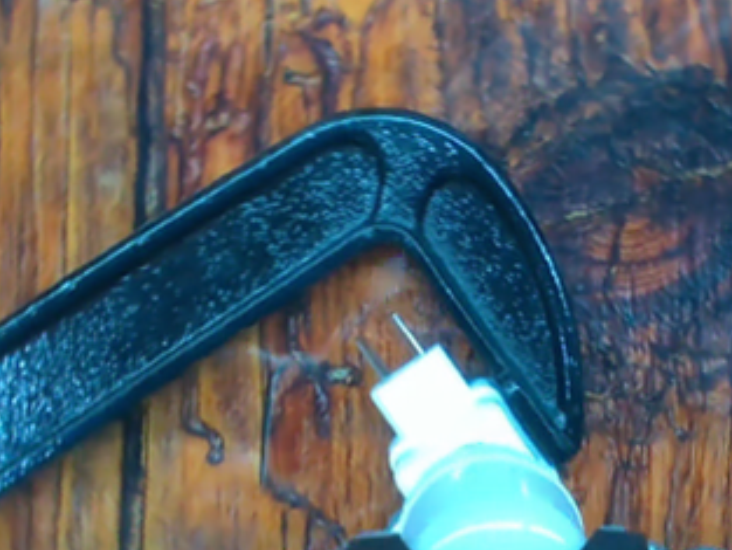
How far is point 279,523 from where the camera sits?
1.208 ft

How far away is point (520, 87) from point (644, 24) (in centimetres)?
4.8

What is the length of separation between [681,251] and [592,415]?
0.065 metres

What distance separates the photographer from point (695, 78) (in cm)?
35.4

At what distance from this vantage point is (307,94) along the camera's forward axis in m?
0.360

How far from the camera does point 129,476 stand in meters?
0.370

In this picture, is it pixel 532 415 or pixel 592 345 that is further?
pixel 592 345

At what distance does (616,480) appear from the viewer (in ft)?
1.191

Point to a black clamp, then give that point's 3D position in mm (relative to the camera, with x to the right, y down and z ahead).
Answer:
(235,291), at (-42, 5, 354)

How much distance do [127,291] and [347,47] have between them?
10.7 cm

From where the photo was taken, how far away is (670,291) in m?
0.359

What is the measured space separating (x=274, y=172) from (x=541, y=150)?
9.0 cm

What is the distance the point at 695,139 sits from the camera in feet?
1.165

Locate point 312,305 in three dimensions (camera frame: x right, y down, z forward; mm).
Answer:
(-18, 10, 365)

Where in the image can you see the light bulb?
(478, 490)

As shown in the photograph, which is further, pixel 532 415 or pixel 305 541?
pixel 305 541

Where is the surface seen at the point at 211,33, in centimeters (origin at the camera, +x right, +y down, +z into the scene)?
(-5.1, -8.0, 36.2)

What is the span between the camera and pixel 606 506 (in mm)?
363
